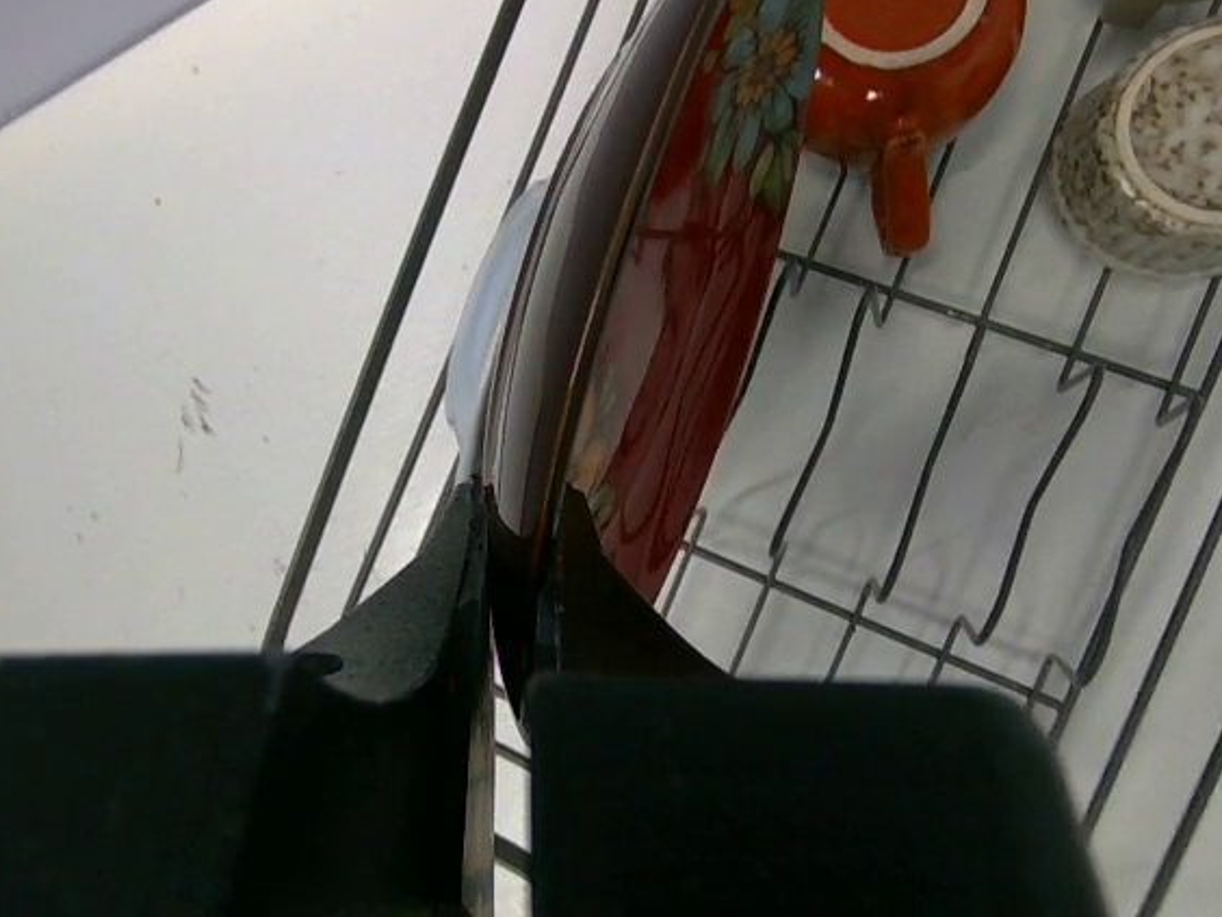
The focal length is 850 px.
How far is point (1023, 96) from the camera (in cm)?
30.5
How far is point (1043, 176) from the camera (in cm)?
30.2
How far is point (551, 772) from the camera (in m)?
0.031
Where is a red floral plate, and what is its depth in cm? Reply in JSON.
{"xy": [644, 278], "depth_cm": 15.6}
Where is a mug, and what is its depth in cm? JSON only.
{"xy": [1155, 152], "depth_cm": 24.0}
